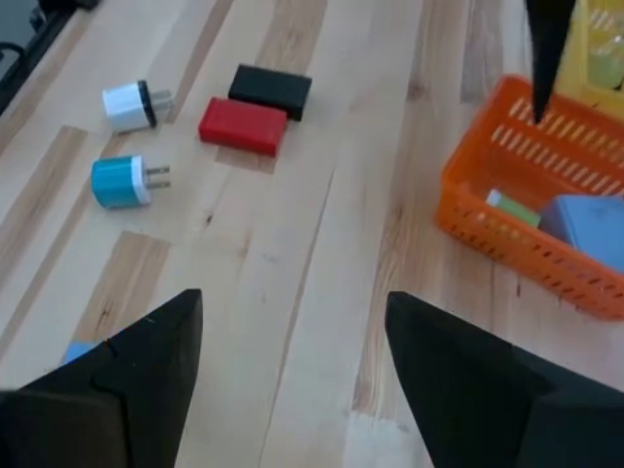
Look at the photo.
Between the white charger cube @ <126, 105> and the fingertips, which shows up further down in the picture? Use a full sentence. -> The fingertips are further down in the picture.
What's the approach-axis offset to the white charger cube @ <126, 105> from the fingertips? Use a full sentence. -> Looking down the gripper's axis, the fingertips are behind the white charger cube @ <126, 105> by 9.3 inches.
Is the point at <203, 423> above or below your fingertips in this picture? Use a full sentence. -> In the picture, the point at <203, 423> is below the fingertips.
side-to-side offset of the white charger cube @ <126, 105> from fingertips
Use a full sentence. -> The side-to-side move that centers the gripper on the white charger cube @ <126, 105> is 4.2 inches left.
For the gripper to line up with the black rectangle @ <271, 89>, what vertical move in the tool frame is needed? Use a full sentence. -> To bring the jaws onto the black rectangle @ <271, 89> vertically in the wrist view, the gripper should travel 1.9 inches up.
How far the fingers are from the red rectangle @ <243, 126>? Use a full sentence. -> The gap between the jaw tips and the red rectangle @ <243, 126> is about 9.3 inches.
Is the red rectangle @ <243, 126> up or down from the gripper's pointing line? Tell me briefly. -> The gripper should go up.
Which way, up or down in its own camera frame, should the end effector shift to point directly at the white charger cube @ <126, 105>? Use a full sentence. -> To point straight at the white charger cube @ <126, 105>, the robot's hand shifts in its camera picture up.
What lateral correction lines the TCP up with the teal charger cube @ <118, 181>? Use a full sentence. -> The TCP must translate sideways to align with the teal charger cube @ <118, 181>, by 4.1 inches left.
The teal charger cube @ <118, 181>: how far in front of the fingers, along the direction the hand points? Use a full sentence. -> The forward distance from the fingertips along the approach axis to the teal charger cube @ <118, 181> is 7.3 inches.
